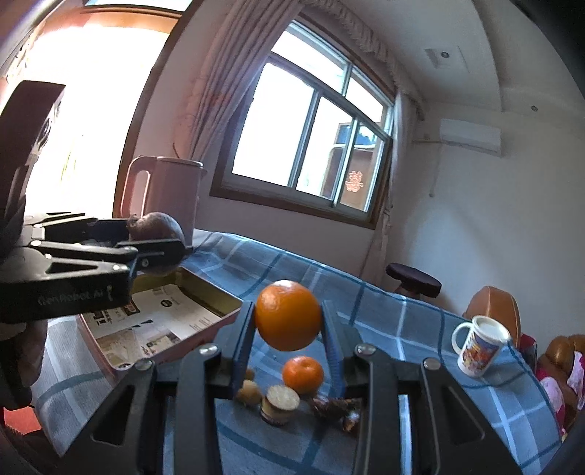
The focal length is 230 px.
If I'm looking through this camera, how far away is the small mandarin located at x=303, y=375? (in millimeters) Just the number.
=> 209
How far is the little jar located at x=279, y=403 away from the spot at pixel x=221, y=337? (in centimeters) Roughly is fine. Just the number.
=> 13
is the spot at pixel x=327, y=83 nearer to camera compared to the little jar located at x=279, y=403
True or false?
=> False.
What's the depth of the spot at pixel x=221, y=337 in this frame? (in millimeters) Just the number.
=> 89
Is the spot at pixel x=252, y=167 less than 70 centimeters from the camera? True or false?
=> False.
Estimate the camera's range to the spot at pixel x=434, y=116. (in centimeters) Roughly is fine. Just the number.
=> 196
